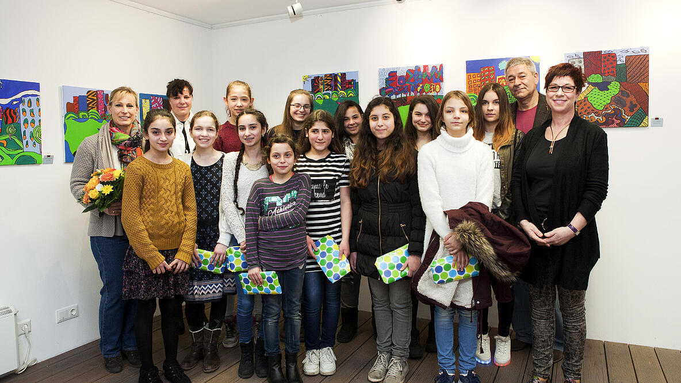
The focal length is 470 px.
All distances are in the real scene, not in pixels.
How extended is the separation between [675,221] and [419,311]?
1925 millimetres

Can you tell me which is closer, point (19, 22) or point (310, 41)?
point (19, 22)

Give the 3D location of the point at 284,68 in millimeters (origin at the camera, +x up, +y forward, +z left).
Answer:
(1169, 4418, 531)

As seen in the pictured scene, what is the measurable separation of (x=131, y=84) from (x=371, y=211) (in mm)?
2447

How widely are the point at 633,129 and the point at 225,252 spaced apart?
285 cm

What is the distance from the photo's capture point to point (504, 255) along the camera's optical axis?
2307 millimetres

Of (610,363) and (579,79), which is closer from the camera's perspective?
(579,79)

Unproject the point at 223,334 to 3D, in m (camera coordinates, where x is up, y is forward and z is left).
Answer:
(-1.10, 3.56, 0.89)

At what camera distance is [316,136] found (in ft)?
8.91

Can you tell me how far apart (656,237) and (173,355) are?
3252mm

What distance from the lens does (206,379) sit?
2.82m

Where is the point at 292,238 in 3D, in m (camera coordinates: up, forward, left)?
(-0.26, 2.60, 0.27)

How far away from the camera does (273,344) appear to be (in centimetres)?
269

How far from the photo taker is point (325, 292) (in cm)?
281

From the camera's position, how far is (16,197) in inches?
119

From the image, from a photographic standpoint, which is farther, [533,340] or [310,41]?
[310,41]

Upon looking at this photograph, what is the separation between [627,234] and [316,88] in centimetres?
273

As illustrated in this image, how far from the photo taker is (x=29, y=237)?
3.08 m

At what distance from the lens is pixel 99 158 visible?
2891mm

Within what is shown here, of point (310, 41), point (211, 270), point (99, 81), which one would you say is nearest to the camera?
point (211, 270)

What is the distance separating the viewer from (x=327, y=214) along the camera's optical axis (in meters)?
2.75

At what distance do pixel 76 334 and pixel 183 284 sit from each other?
131cm

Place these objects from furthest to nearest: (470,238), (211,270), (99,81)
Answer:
(99,81) > (211,270) > (470,238)
